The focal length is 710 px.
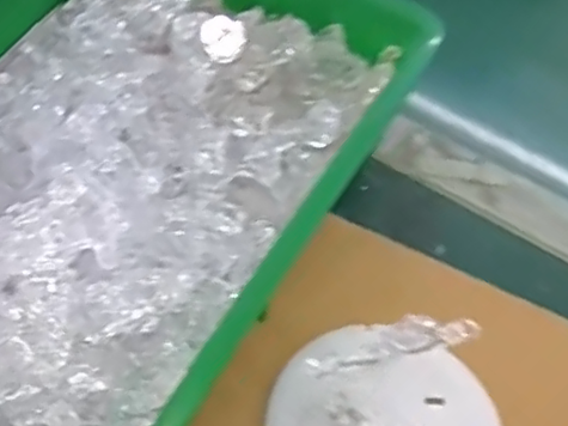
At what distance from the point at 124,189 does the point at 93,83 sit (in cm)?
8.9

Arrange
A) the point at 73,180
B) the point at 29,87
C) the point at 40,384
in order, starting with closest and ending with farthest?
the point at 40,384, the point at 73,180, the point at 29,87

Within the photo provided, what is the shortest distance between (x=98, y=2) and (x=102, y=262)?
0.629 ft

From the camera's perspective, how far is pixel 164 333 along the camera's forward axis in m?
0.398

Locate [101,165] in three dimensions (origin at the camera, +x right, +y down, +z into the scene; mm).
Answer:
(-113, -29, 420)

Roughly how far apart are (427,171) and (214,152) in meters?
0.158

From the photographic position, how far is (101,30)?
473 millimetres

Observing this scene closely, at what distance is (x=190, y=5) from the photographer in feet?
1.628

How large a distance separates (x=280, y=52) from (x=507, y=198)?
0.185m

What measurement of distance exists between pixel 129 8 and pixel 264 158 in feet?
0.459

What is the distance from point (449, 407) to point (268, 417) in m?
0.105

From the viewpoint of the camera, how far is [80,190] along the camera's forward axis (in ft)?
1.347

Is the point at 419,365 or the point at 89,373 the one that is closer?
the point at 89,373

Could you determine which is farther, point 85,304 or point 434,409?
point 434,409

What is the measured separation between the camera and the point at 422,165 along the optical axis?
522mm

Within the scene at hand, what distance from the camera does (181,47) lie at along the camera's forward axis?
48.2 cm

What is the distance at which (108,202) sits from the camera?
40.0cm

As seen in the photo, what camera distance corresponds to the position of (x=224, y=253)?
43.5 centimetres

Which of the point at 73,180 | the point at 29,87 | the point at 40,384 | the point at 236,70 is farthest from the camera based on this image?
the point at 236,70

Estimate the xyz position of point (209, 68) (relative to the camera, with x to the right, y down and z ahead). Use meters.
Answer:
(-0.053, -0.100, 0.485)

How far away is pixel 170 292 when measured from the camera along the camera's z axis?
396mm

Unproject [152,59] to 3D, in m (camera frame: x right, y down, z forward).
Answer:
(-0.090, -0.105, 0.470)
